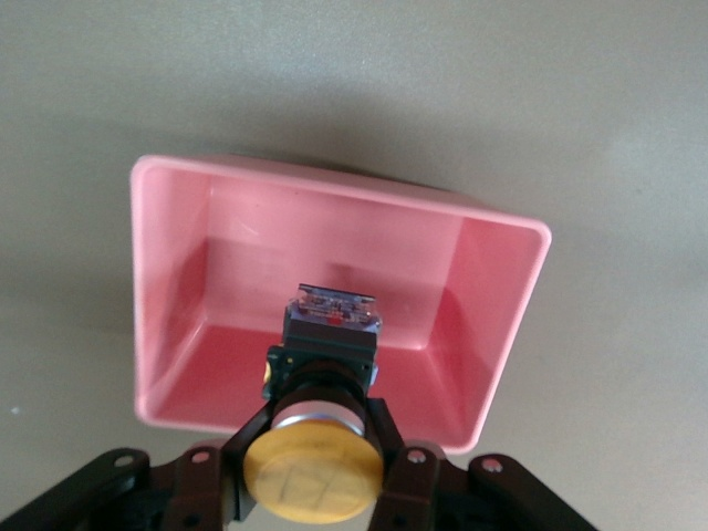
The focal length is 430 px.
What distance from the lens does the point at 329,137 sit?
0.205 metres

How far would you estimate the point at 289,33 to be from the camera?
18.7cm

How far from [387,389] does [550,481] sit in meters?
0.175

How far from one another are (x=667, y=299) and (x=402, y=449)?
0.221 metres

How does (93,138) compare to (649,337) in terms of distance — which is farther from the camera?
(649,337)

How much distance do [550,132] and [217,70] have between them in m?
0.161

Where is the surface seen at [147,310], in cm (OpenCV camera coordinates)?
(-7.7, 1.6, 15.6)

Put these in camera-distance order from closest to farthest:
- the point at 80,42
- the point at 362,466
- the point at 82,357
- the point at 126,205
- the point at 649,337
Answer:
1. the point at 362,466
2. the point at 80,42
3. the point at 126,205
4. the point at 82,357
5. the point at 649,337

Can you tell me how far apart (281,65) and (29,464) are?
28.3 cm

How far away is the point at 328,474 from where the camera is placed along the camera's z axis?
114 millimetres

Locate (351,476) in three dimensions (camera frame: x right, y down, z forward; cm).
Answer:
(-0.1, 5.6, 11.4)

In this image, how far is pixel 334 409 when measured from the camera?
0.402 ft

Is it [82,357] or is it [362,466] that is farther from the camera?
[82,357]

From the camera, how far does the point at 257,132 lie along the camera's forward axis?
0.661 feet

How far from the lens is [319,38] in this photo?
18.9cm

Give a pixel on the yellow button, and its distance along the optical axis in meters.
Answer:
(313,479), 0.115 meters

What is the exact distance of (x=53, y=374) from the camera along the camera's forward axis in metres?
0.243

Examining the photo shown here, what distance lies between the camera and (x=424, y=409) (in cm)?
21.0
